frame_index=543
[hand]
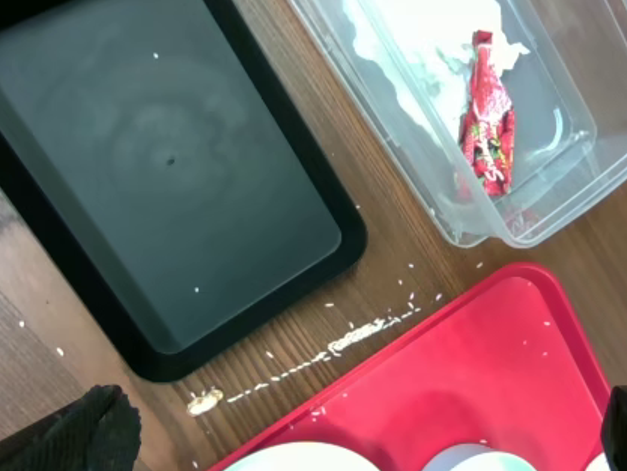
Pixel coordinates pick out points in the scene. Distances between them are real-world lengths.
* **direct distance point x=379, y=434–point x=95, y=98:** 337 millimeters
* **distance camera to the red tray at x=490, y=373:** 421 millimeters
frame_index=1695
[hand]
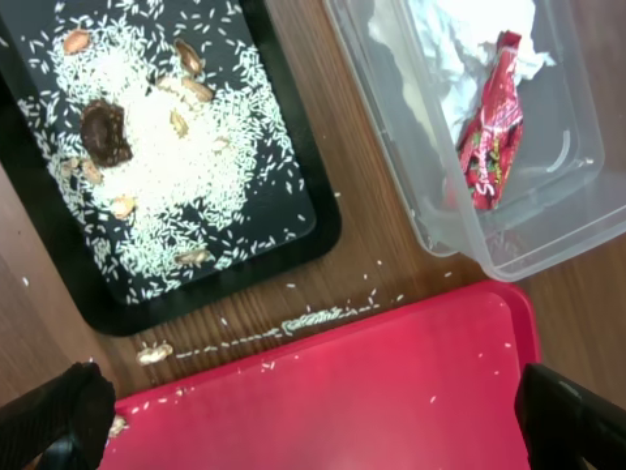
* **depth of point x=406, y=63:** 315 millimeters
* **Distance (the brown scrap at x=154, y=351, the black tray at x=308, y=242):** 148 millimeters
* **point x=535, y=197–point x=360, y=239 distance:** 162 millimeters
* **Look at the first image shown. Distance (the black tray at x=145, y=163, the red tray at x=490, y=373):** 334 millimeters
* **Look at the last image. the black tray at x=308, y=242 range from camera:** 338 millimeters
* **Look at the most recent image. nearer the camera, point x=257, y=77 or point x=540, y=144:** point x=257, y=77
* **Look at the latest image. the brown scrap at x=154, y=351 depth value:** 331 millimeters
